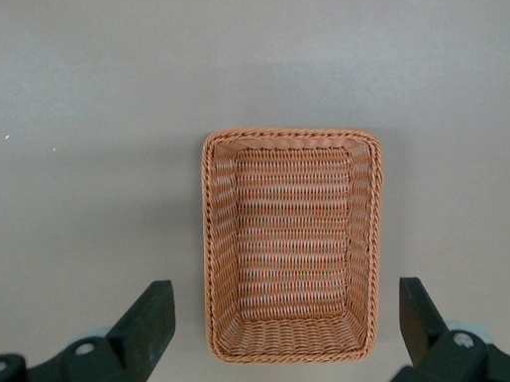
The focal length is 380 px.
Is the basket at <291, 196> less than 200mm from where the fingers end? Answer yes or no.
no
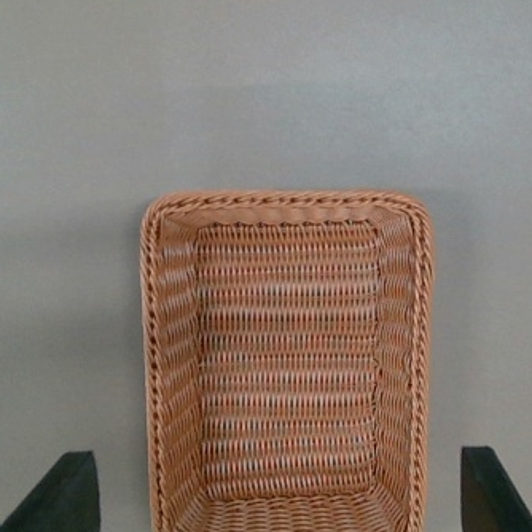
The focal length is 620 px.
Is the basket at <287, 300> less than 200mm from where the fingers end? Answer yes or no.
no
